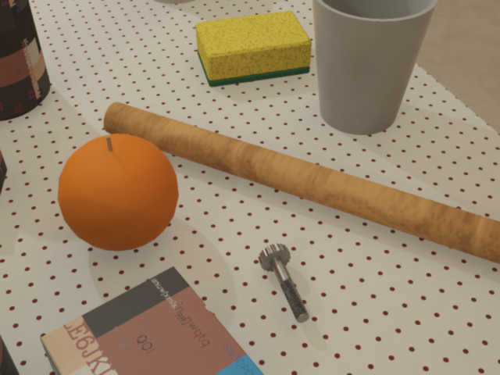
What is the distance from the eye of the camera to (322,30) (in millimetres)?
436

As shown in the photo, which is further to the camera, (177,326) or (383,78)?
(383,78)

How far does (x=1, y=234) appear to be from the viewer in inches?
16.20

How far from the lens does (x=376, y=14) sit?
485 millimetres

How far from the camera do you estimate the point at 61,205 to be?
1.221ft

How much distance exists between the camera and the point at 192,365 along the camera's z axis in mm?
308

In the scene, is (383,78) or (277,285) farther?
(383,78)

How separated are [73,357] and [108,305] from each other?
3.4 cm

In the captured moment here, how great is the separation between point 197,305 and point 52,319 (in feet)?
0.300

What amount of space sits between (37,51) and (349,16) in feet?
0.797

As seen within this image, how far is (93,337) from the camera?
1.049ft

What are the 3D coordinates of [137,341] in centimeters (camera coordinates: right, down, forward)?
(-5.6, 7.7, 31.8)

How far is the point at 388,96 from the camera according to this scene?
0.458 m

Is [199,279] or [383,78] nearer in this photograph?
[199,279]

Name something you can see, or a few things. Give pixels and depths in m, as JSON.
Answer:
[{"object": "sponge", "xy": [252, 48], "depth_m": 0.518}]

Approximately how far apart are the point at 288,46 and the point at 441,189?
0.176 metres

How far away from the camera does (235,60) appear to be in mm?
519

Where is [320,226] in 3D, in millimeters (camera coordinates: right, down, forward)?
(46, 26, 415)
